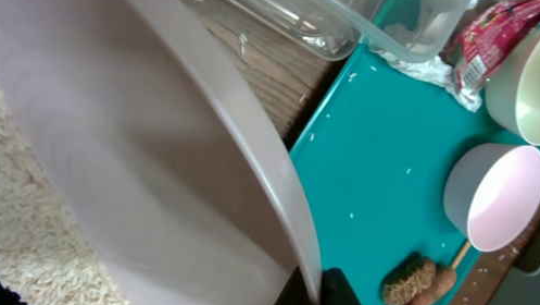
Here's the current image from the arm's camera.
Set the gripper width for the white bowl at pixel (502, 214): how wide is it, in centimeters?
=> ~11.3 centimeters
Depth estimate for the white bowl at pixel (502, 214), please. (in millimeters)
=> ~394 millimeters
